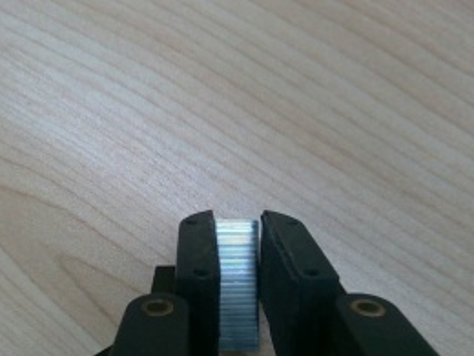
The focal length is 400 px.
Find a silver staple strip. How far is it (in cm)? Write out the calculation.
Position in the image: (234, 230)
Opposite edges: (237, 219), (237, 349)
Apparent size = 349 - 219 = 130 px
Actual size ≈ 3.2 cm
Depth = focal length × actual size / apparent size = 400 × 3.2 / 130 = 9.8 cm
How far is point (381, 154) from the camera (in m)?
0.126
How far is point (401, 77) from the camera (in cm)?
13.1
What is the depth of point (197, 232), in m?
0.088
